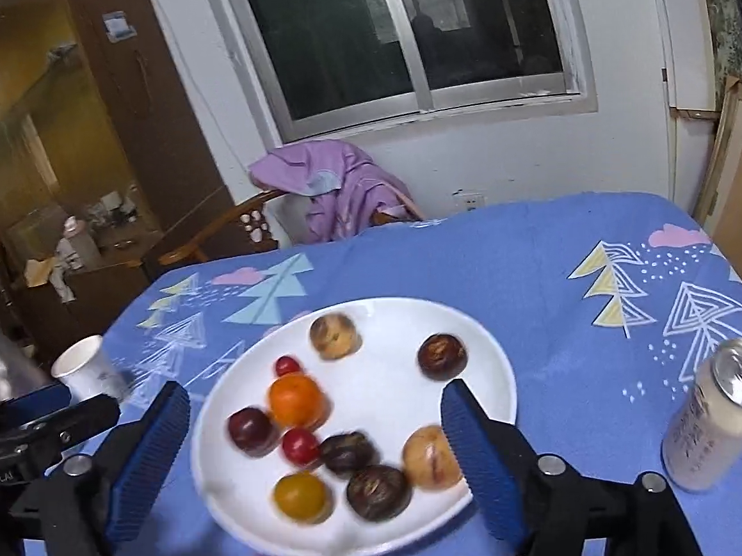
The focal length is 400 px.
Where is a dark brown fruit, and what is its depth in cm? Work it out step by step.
Location: (440, 355)
Opposite edges: (417, 357), (467, 357)
Size in the image = 467 - 417 = 50 px
Real size ~ 4.1 cm
Distance from the camera = focal length * real size / size in the image = 400 * 4.1 / 50 = 32.8 cm
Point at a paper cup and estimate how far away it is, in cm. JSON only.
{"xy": [81, 366], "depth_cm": 37.5}
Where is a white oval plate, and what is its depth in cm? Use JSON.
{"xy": [379, 393], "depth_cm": 32.6}
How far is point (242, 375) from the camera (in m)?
0.368
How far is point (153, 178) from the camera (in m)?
1.169
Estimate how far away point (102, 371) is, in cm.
39.9
